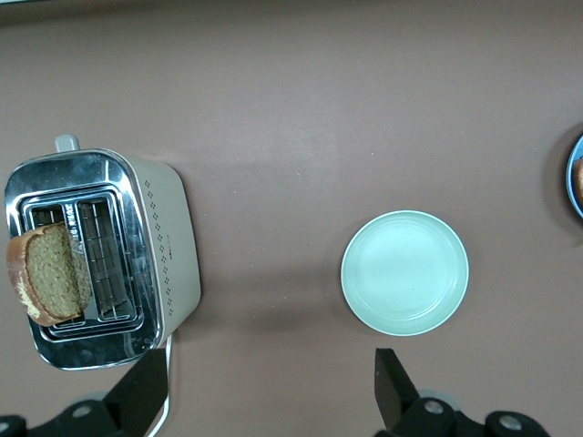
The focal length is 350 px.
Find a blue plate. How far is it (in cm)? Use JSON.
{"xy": [405, 268], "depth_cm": 56.4}
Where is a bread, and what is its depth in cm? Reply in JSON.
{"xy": [41, 259], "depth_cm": 36.1}
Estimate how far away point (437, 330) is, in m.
0.576
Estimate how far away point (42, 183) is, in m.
0.379
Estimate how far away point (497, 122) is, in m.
0.550
